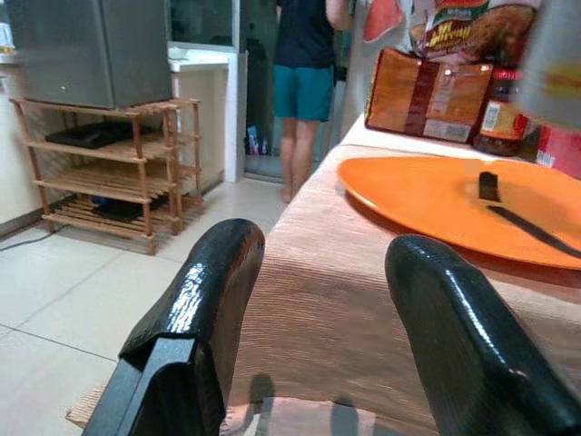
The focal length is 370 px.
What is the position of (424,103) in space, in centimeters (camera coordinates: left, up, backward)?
(-20.2, 17.9, -56.6)

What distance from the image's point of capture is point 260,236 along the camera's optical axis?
107mm

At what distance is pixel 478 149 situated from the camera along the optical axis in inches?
20.95

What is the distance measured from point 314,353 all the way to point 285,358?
0.018m

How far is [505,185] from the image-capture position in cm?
35.5

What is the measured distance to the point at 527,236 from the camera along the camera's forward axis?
254 mm

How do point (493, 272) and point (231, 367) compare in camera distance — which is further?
point (493, 272)

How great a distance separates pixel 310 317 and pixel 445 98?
469 millimetres

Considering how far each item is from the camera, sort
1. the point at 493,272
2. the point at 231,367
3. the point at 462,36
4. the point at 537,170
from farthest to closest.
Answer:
the point at 462,36
the point at 537,170
the point at 493,272
the point at 231,367

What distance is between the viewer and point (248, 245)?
9.3 cm

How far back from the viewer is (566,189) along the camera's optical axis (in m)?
0.328

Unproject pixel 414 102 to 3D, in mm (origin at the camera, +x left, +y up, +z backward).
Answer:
(-188, 182, -571)

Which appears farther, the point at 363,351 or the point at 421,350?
the point at 363,351

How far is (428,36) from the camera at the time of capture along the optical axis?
0.541 meters

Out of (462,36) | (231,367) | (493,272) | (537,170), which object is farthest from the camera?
(462,36)

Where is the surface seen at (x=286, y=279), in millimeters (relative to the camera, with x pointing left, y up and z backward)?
(5, -36, -215)

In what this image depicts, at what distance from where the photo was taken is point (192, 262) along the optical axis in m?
0.076

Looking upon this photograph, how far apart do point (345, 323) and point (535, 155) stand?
0.444 metres

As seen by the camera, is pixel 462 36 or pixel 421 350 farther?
pixel 462 36

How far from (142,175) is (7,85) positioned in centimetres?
64.6

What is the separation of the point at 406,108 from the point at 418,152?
0.130m

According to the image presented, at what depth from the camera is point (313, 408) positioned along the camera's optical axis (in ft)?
0.769

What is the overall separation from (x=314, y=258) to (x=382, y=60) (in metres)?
0.461
